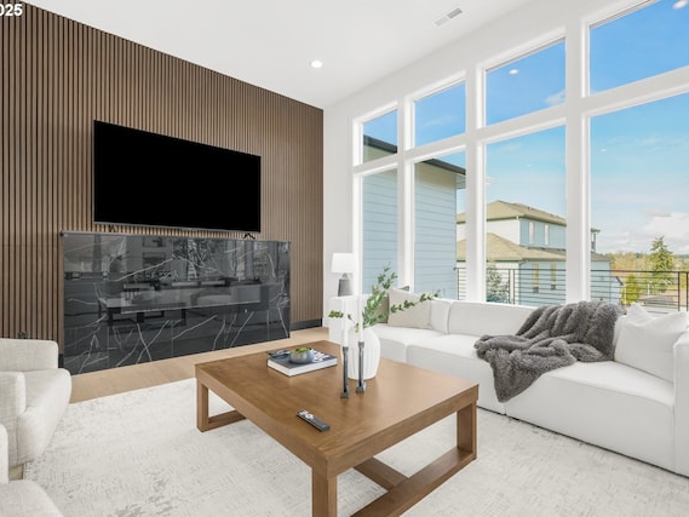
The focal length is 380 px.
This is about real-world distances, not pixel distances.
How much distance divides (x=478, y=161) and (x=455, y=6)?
1411 mm

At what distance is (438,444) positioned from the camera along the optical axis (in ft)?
6.89

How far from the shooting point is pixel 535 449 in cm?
203

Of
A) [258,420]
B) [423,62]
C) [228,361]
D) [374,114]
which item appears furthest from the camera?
[374,114]

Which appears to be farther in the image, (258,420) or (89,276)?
(89,276)

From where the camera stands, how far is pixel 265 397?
1.78 metres

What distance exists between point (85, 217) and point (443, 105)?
3.97 metres

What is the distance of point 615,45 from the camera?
3.00 meters

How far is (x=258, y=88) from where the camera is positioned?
500 centimetres

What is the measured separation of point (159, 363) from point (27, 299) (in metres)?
1.27

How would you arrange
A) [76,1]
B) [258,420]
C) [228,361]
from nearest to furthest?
[258,420], [228,361], [76,1]

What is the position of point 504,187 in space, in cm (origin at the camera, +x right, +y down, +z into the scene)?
(161, -72, 374)

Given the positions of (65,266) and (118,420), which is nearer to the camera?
(118,420)

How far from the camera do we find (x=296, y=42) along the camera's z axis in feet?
13.1

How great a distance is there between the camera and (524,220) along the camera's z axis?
142 inches

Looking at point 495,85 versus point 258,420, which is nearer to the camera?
point 258,420

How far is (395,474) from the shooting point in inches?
69.5

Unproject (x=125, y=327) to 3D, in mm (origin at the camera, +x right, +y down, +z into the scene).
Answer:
(-2138, 675, 3743)

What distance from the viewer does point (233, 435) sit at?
7.35 feet

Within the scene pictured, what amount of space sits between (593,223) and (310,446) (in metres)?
2.99

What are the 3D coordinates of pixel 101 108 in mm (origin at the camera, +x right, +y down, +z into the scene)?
(-2441, -1510, 3856)

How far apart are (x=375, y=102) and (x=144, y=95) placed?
8.81 feet

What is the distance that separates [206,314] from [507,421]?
10.7 feet
